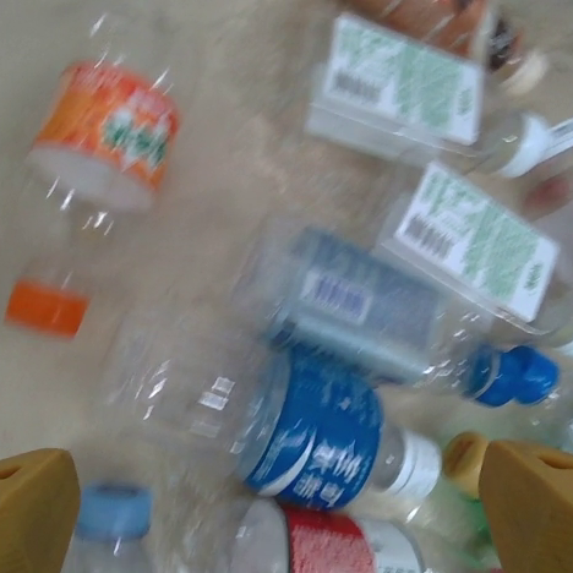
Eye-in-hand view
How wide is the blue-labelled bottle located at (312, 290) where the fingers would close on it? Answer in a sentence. The real width of the blue-labelled bottle located at (312, 290) is roughly 51 mm.
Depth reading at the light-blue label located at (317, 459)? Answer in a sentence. The range from the camera to the light-blue label located at (317, 459) is 197 mm.
